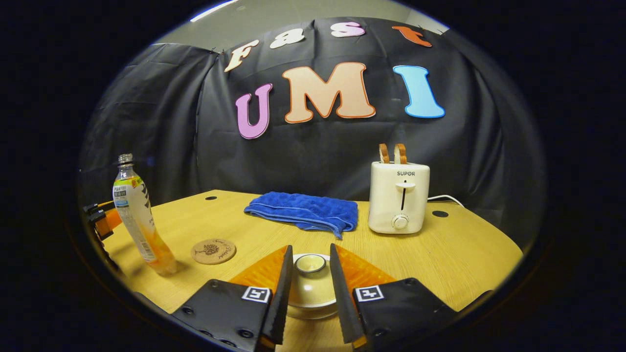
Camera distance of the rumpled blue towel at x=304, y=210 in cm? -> 40.9 cm.
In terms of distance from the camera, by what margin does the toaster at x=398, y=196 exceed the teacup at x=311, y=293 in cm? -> 19.0 cm.
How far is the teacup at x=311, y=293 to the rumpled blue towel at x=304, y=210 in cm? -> 31.6 cm.
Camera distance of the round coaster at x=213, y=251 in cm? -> 22.7 cm.
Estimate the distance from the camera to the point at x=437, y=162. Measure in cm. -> 44.4 cm.
